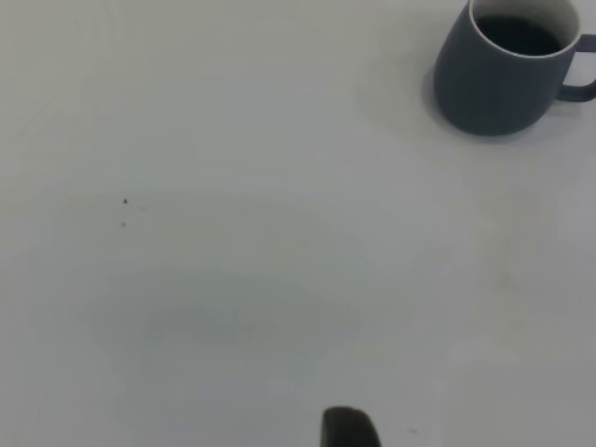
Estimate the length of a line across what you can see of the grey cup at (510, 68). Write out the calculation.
True size: about 9.7 cm
Edges: (434, 68), (569, 68)
Size in the image = 569 - 434 = 135 px
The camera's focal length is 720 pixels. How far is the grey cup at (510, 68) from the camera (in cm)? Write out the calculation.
Distance from the camera = focal length * true size / size in the image = 720 * 9.7 / 135 = 51.7 cm
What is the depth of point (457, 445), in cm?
45.1
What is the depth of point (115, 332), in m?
0.486
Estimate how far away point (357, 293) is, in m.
0.498
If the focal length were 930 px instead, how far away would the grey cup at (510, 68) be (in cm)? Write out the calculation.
Distance from the camera = focal length * true size / size in the image = 930 * 9.7 / 135 = 66.8 cm
